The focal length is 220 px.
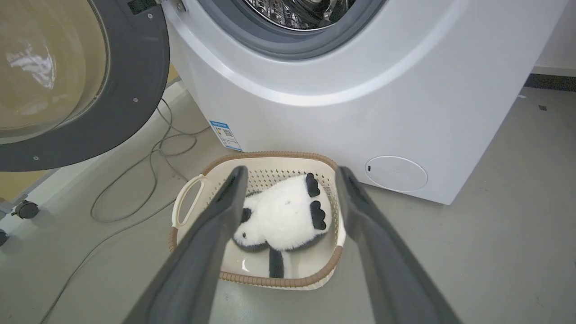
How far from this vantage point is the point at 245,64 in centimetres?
42.2

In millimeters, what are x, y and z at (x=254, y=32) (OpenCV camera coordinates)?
(-57, -215, 372)

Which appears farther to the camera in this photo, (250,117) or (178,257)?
(250,117)

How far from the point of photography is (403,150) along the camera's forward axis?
1.237 feet

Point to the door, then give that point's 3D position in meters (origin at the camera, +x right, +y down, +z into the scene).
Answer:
(131,85), at (-0.288, -0.135, 0.399)

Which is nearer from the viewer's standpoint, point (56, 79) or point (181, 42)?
point (56, 79)

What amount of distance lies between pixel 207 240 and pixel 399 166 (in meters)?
0.413

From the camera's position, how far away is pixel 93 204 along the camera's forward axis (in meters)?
0.710

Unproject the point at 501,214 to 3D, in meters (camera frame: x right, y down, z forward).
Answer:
(0.427, 0.111, 0.423)

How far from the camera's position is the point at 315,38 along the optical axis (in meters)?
0.323

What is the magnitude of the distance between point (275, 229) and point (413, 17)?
0.368 m

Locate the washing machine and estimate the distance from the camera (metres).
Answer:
[360, 90], 0.339 metres

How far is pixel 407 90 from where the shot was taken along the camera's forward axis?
298 mm

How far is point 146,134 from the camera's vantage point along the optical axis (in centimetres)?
93.5

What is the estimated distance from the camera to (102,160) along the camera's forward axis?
0.876 metres

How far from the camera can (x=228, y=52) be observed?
0.418 m

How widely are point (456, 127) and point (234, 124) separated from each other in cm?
46.0

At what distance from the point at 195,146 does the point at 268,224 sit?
1.697 ft

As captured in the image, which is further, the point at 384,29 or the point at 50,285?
the point at 50,285
